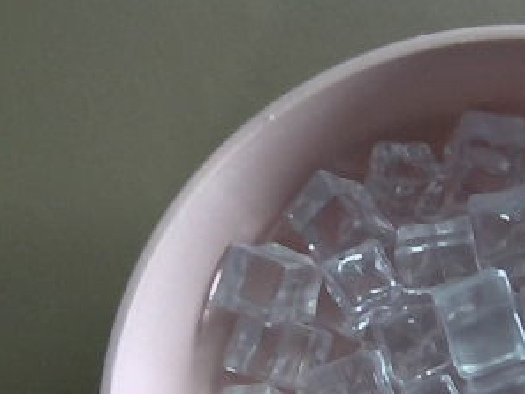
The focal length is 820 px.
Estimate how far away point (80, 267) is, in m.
0.298
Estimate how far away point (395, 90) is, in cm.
21.7
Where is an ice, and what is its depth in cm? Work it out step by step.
Position in the image: (478, 315)
Edges: (466, 277), (496, 368)
Apparent size = √((496 − 466)² + (368 − 277)²) = 96 px
Real size ≈ 2.6 cm
Distance from the camera = focal length × real size ÷ apparent size = 820 × 2.6 ÷ 96 = 22.2 cm
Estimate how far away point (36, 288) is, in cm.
29.8
